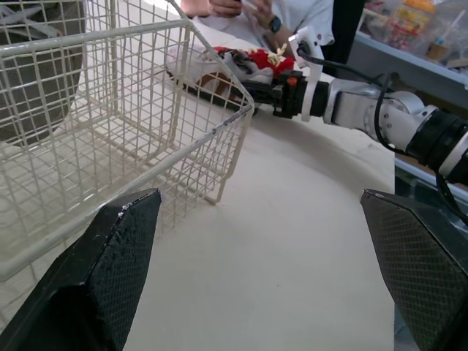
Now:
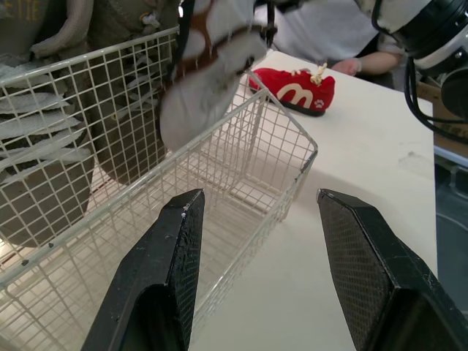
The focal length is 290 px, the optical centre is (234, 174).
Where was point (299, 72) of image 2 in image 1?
[256, 51]
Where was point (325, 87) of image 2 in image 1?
[283, 67]
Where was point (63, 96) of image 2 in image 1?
out of view
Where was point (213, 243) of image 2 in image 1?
hidden
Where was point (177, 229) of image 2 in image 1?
on the gripper
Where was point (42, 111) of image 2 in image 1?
out of view
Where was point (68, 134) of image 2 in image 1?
out of view
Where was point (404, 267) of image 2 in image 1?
on the gripper
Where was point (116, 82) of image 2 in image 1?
out of view
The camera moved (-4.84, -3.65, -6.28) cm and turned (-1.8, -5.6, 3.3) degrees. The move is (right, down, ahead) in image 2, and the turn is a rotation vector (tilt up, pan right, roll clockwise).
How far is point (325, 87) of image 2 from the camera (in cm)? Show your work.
In image 1: (283, 67)
Lens distortion: small
With the camera's turn undone = (283, 67) rotated by (1.8, 5.6, -3.3) degrees = (307, 51)
Shift in y = 51 - 87 = -36 px
Pixels from centre = 51 - 174 = -123 px
Depth = (focal length * move down - pixels from centre * move ahead) / shift = (290 * (-3.65) - (-123) * (-6.28)) / (-36) = (-1058.5 - 772.44) / (-36) = -1830.94 / (-36) = 50.9 cm
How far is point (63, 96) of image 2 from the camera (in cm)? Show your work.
In image 1: out of view, so can't triangulate
Depth: about 18.6 cm
